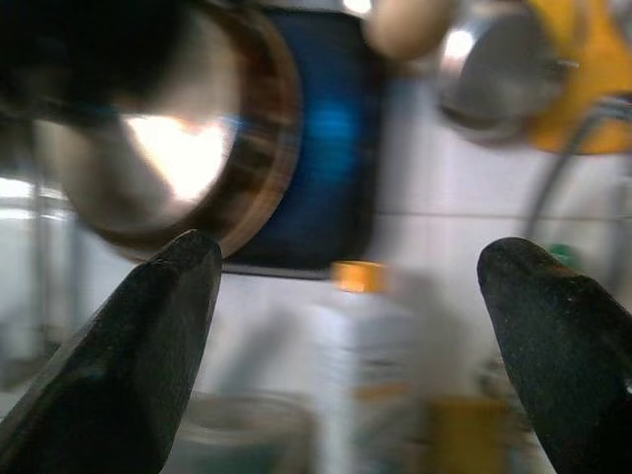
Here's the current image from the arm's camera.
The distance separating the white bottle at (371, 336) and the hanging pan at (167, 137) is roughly 24.0cm.
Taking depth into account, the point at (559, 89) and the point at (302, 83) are 23.6cm apart.
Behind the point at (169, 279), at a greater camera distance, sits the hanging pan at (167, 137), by 27.3cm.
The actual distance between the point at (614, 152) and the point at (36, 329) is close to 60.7cm.
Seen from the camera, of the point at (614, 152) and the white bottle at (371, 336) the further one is the point at (614, 152).
